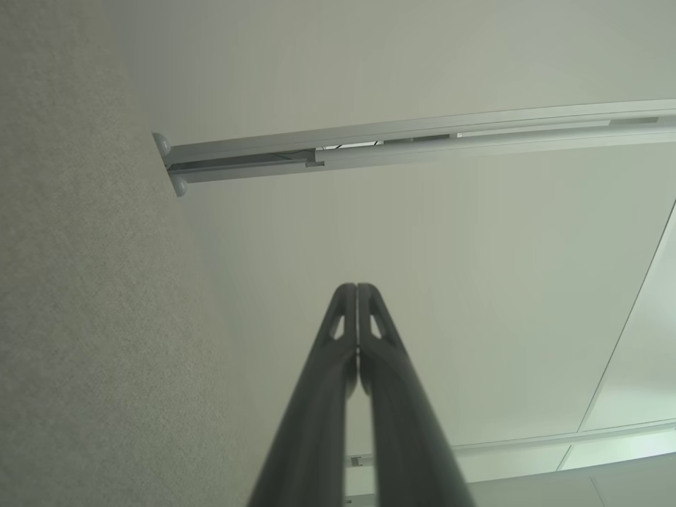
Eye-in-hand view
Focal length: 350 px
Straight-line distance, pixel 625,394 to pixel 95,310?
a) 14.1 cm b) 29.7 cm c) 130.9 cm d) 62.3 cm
c
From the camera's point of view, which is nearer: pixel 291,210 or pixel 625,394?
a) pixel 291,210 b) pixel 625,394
a
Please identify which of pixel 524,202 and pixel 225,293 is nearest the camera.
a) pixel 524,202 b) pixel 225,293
a
